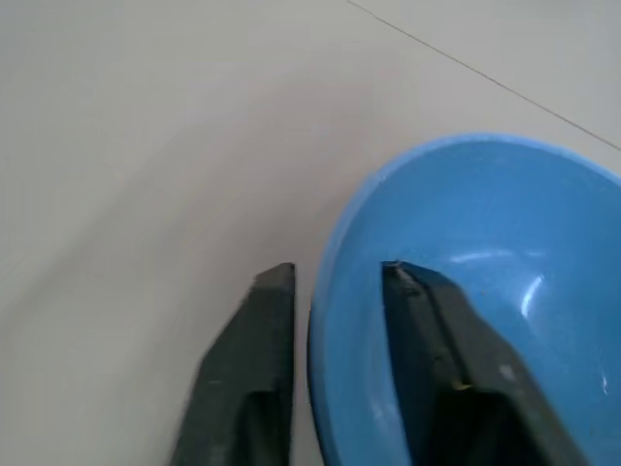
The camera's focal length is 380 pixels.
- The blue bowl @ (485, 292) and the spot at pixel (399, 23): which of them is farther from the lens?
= spot at pixel (399, 23)
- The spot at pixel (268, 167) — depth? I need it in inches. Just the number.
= 6.4
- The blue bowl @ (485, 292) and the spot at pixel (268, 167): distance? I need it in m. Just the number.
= 0.098
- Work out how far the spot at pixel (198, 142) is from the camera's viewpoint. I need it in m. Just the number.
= 0.161
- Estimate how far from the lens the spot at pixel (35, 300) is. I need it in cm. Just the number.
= 12.1
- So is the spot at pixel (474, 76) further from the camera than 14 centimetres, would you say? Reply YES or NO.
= YES
